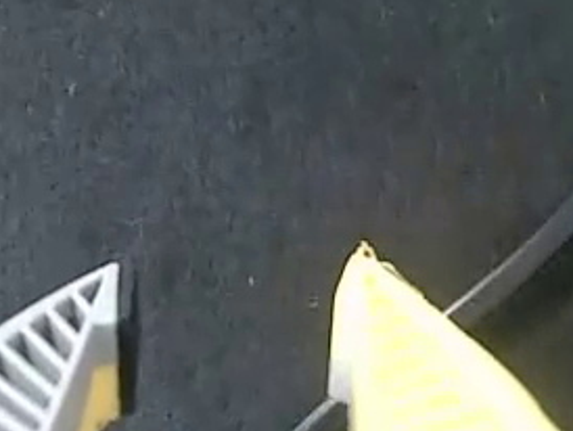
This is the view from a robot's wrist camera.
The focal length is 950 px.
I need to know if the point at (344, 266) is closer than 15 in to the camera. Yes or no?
Yes.
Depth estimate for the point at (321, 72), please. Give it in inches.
Around 7.4 in.
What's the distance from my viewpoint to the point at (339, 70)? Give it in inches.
Around 7.4 in.
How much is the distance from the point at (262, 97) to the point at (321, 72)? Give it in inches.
Around 0.5 in.
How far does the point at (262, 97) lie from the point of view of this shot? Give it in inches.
Around 7.4 in.
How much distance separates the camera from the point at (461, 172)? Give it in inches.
Around 7.0 in.
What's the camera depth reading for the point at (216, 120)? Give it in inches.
Around 7.5 in.
